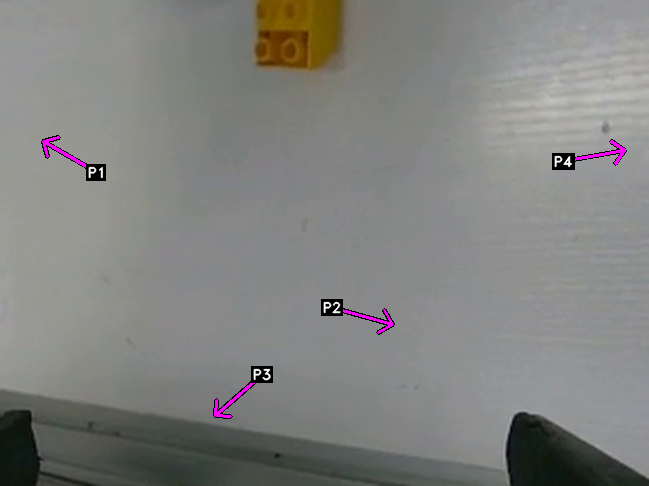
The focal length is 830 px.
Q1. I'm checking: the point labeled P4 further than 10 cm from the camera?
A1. Yes.

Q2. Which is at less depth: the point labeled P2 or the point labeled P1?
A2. The point labeled P2.

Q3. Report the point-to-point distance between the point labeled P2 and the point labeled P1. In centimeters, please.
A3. Roughly 27.3 cm.

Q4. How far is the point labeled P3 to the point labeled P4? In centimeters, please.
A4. Roughly 26.5 cm.

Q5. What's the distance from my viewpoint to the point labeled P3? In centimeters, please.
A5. Roughly 45.7 cm.

